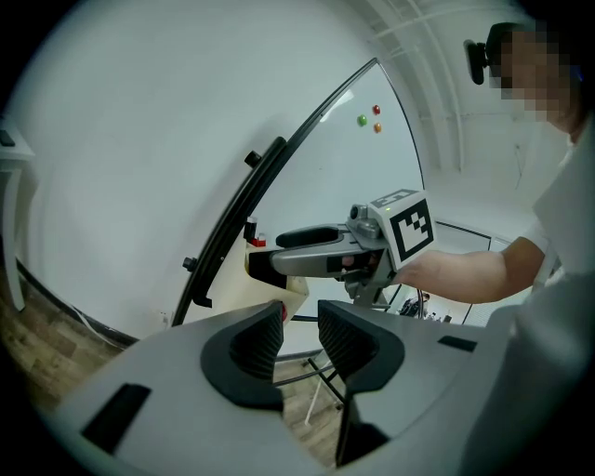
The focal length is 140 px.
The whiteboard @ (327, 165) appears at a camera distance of 0.275 m.
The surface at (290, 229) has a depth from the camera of 0.272 m.
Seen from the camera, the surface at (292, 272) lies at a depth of 0.149 m.
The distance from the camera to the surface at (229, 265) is 0.185 m.
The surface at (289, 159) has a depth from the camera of 0.231 m.
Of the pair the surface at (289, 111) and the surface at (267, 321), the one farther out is the surface at (289, 111).
